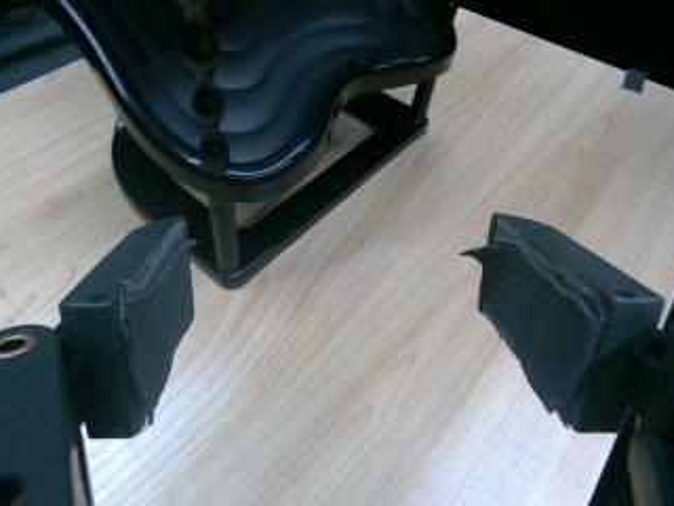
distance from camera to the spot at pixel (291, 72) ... 30 cm
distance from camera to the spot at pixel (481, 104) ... 50 cm
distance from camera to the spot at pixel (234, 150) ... 26 cm
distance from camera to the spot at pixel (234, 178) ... 25 cm
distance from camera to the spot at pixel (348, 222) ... 38 cm
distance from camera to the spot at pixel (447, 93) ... 50 cm
